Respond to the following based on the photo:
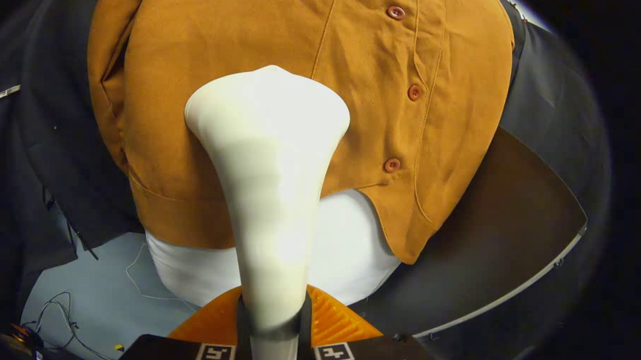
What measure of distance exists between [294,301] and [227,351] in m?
0.050

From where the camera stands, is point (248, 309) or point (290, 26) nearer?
point (248, 309)

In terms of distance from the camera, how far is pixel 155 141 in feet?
0.408

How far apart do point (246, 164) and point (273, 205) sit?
0.026m

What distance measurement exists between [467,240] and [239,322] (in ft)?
0.829

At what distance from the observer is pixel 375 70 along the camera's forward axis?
0.151 m

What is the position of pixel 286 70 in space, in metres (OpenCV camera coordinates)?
(-0.019, -0.084, 0.138)

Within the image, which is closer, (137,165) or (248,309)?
(248,309)

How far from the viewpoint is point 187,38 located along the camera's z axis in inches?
3.99

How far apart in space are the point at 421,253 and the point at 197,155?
12.00 inches

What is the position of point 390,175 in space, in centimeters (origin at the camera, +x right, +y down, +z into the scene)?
(6.3, -0.5, 20.2)

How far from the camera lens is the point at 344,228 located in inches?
8.60

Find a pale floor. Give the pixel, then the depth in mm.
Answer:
[101, 280], 647 mm

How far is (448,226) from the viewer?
260mm

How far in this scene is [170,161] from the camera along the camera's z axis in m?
0.134

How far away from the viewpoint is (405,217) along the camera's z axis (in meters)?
0.231

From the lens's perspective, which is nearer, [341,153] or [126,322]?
[341,153]

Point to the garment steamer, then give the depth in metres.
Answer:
[271,194], 0.106 metres

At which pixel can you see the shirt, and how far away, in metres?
(257, 30), 0.119 metres

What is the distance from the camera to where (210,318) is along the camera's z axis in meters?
0.086
